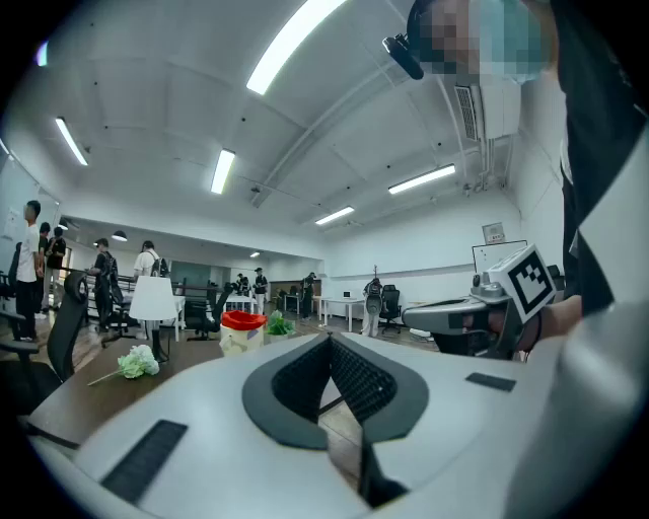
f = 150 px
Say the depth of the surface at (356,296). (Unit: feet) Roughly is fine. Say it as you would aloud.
Fourteen feet
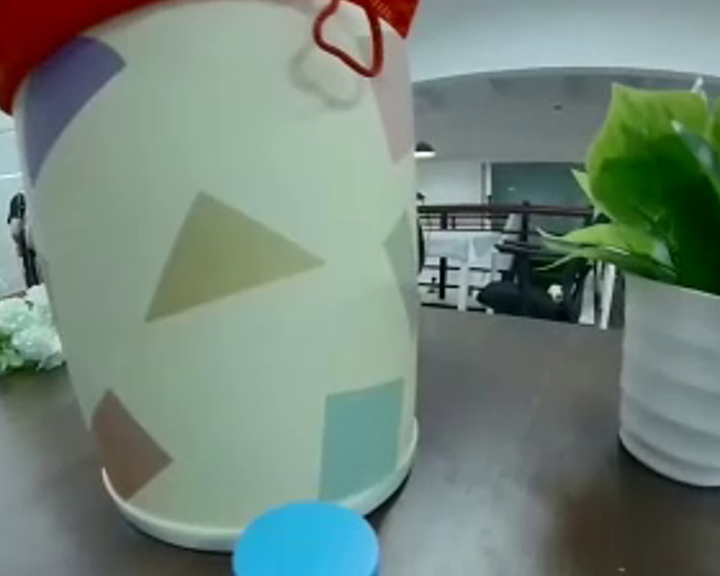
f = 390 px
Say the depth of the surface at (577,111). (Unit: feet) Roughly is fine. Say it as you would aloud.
Fifteen feet
